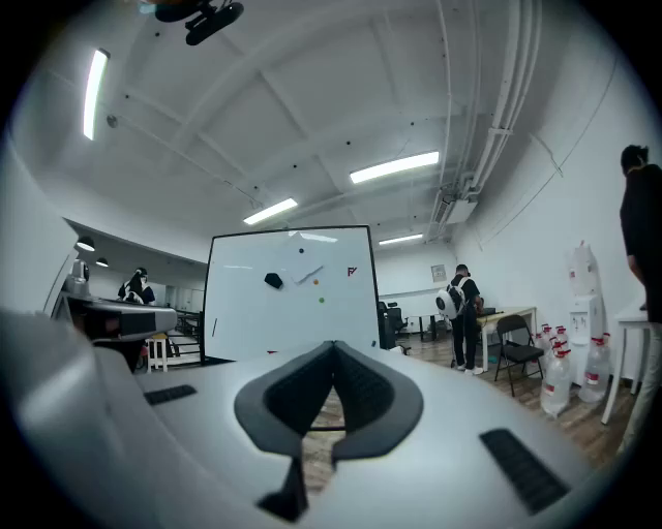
| the board at (290, 293) / the point at (383, 288) distance | 4.66 metres. |
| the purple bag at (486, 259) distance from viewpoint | Not in this picture. |
| camera depth of the point at (393, 148) | 2.34 metres. |
| farther target (the point at (471, 322), the point at (329, 213)) | The point at (329, 213). |
